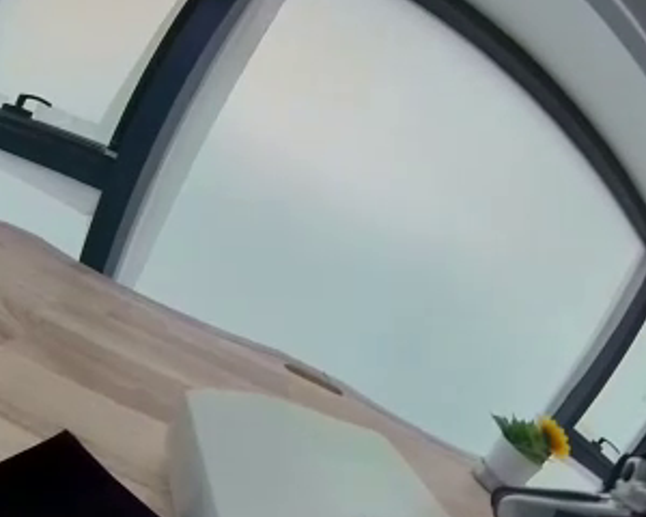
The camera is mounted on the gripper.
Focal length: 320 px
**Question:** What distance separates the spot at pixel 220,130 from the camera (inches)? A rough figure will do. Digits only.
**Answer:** 34

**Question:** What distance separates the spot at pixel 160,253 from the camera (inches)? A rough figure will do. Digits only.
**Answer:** 34

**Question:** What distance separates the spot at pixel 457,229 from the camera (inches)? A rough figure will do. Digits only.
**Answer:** 39

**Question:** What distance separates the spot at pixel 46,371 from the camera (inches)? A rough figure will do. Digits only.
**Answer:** 8

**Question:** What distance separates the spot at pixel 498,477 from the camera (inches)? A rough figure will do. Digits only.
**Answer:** 20

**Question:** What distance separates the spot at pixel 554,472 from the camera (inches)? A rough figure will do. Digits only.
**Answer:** 44

